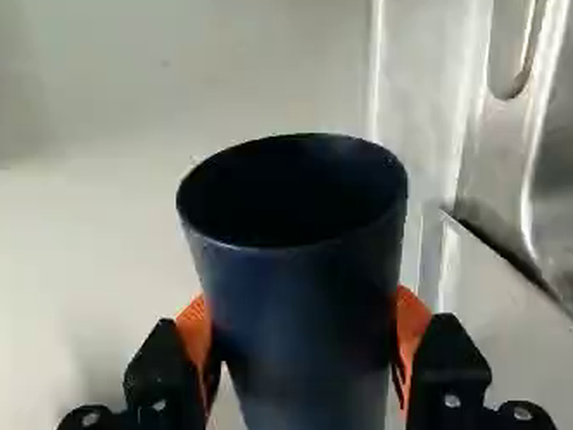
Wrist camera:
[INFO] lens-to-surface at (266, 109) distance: 45.0 centimetres
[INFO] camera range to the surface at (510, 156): 36.0 centimetres
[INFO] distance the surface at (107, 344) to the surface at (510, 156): 52.6 centimetres
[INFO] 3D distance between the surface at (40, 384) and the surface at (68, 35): 45.3 centimetres
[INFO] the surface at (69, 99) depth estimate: 42.6 centimetres
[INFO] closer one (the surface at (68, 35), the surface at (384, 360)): the surface at (384, 360)
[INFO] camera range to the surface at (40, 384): 57.0 centimetres
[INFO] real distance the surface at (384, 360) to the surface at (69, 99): 41.5 centimetres
